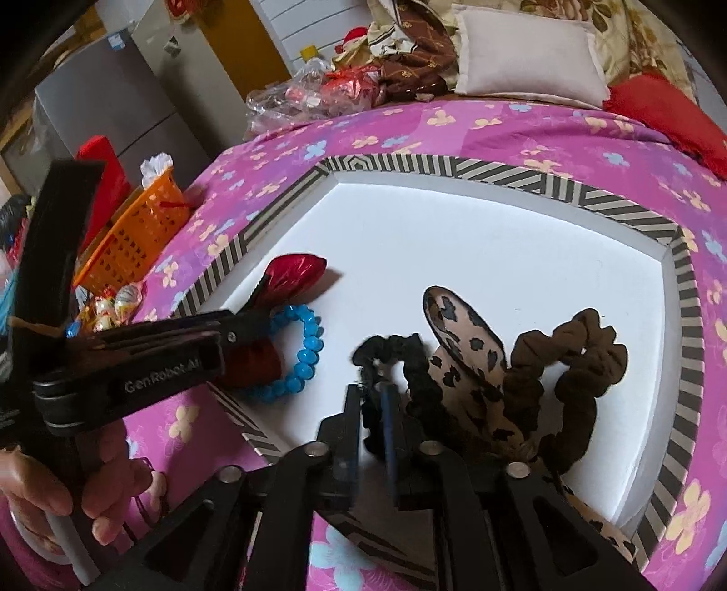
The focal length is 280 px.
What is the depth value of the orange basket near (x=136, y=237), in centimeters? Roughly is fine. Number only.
37
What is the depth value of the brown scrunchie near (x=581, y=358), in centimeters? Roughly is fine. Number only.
9
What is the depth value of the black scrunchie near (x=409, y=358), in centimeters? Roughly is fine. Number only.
12
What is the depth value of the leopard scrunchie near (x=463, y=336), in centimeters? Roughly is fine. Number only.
9
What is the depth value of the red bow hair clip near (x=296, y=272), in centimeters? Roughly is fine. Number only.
18
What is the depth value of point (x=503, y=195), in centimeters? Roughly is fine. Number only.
18
